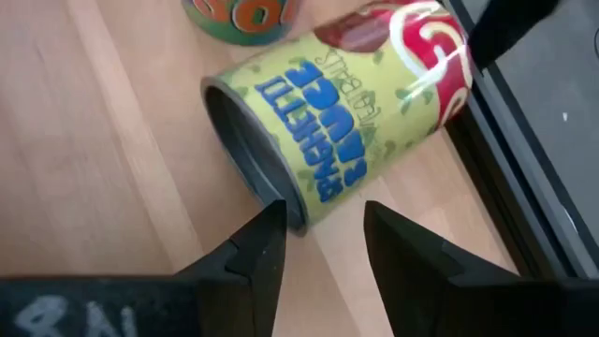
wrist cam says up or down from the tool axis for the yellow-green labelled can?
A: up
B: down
A: up
